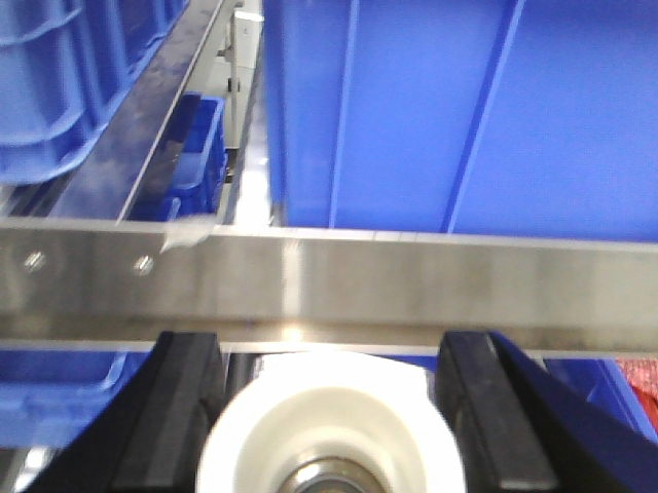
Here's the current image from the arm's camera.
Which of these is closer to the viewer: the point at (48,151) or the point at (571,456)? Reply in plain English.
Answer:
Depth-wise, of the point at (48,151) and the point at (571,456), the nearer is the point at (571,456).
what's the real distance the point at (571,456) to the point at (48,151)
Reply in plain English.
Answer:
Straight-line distance, the point at (571,456) to the point at (48,151): 318 mm.
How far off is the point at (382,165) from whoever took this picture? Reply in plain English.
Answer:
The depth of the point at (382,165) is 270 mm.
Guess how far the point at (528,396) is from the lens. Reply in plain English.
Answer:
Relative to the camera, the point at (528,396) sits at a depth of 85 mm.
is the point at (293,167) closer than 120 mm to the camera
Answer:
no
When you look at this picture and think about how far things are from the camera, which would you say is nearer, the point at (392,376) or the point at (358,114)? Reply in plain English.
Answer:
Comparing how far the point at (392,376) and the point at (358,114) are from the camera, the nearer is the point at (392,376).
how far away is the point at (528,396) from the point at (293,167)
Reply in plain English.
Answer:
The estimated distance from the point at (528,396) to the point at (293,167) is 201 mm.
